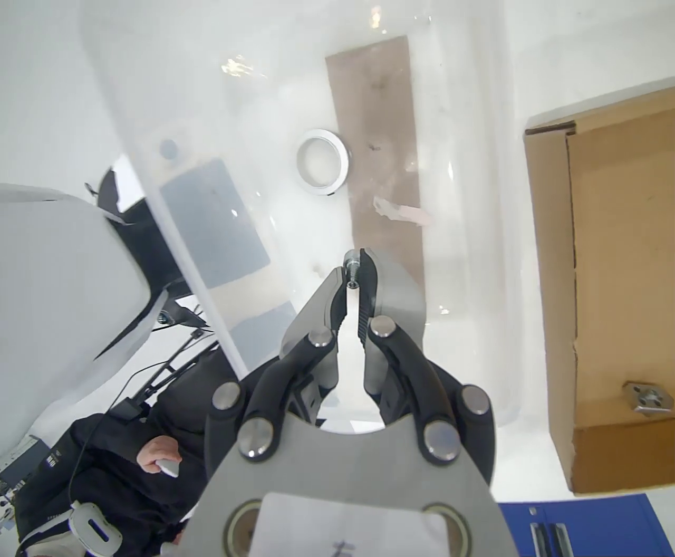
Along the camera's viewing axis, the small metal screw @ [353, 262] is 127 mm out.
From the viewpoint of this photo, the point at [315, 240] is 240 mm away.
The 3D distance between the brown cardboard strip @ [375, 104] and the small metal screw @ [353, 262] comes to 133 mm.
